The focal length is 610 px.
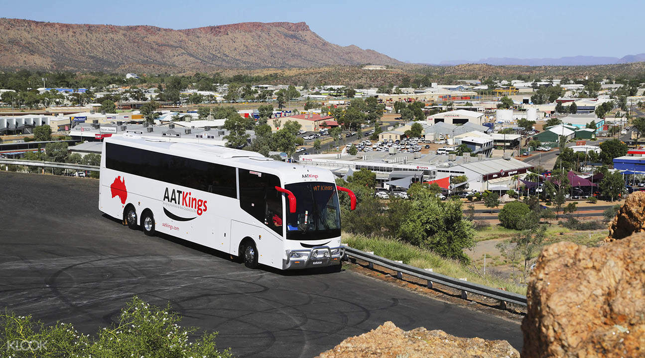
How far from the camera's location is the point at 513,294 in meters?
10.0

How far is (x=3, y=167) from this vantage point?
32.2 meters

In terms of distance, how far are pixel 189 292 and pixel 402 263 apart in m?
4.61

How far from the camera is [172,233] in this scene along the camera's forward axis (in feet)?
51.4

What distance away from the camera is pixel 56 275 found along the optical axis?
12.1m

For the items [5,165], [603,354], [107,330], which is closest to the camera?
[603,354]

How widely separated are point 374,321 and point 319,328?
104 cm

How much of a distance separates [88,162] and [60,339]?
153 feet

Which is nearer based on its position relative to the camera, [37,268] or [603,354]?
[603,354]

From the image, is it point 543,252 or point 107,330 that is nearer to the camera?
point 543,252

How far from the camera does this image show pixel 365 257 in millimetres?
13617

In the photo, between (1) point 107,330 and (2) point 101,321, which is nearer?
(1) point 107,330

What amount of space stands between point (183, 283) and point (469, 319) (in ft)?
18.0

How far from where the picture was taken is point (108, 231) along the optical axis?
16.9m

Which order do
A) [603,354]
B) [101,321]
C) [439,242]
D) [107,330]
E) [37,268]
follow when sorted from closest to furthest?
[603,354] → [107,330] → [101,321] → [37,268] → [439,242]

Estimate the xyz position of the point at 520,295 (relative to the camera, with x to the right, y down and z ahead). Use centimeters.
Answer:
(326, 192, 1000)

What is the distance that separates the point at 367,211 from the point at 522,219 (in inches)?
840

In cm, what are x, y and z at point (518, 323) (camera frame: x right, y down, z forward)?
(313, 230, 967)

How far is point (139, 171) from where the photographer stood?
16.6 metres

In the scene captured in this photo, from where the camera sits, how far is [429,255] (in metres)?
14.4

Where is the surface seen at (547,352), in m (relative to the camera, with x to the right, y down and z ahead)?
(1.35, 1.04, 3.64)

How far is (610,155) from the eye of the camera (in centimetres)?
7456

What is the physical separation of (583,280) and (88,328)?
749 cm
